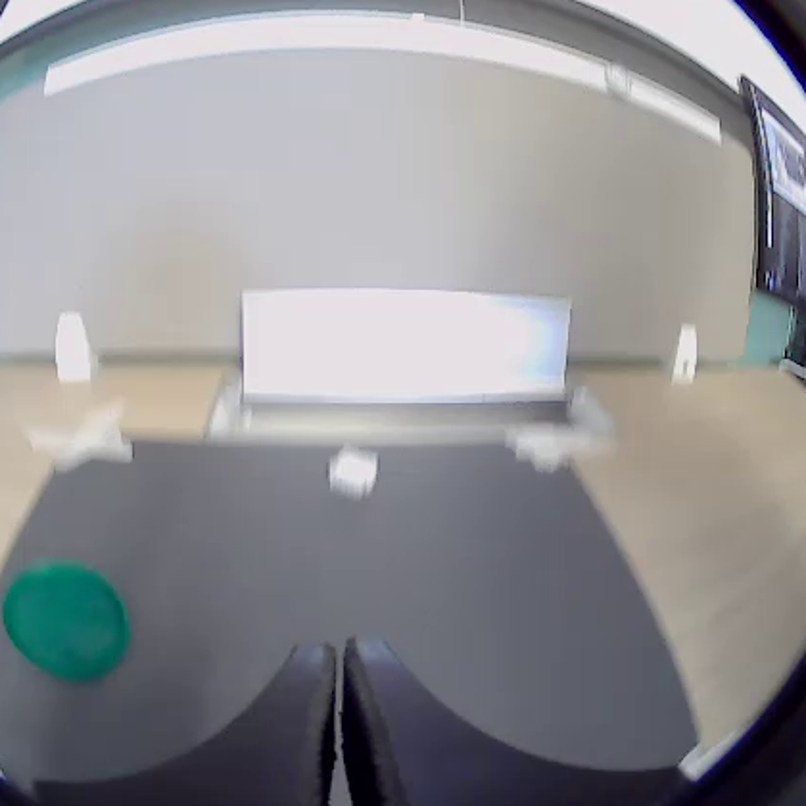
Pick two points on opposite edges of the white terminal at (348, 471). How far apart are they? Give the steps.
Real size ≈ 3.2 cm
Opposite edges: (328, 467), (375, 478)
Size in the image = √((375 − 328)² + (478 − 467)²) = 48 px
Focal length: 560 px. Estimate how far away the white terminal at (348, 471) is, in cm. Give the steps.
Depth = focal length × real size ÷ size in the image = 560 × 3.2 ÷ 48 = 37.3 cm
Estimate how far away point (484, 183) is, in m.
0.459
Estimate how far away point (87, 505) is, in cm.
31.3
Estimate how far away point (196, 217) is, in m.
0.460
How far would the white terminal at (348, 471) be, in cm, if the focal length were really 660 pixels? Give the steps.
Depth = focal length × real size ÷ size in the image = 660 × 3.2 ÷ 48 = 44.0 cm
